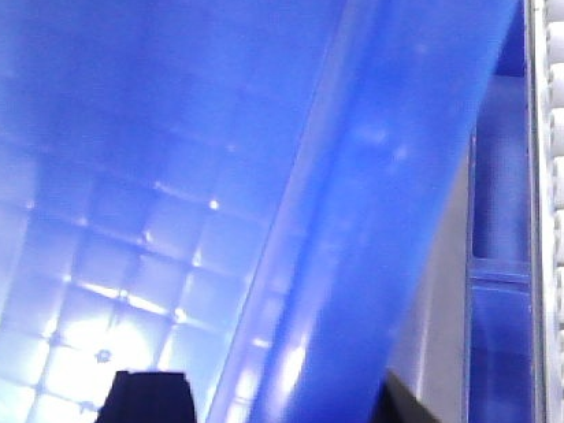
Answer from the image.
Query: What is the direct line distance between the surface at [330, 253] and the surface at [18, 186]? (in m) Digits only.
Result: 0.202
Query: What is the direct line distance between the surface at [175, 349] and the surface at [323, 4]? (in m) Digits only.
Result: 0.142
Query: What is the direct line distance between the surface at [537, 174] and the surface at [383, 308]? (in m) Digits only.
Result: 0.356
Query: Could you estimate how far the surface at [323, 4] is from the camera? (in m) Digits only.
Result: 0.256
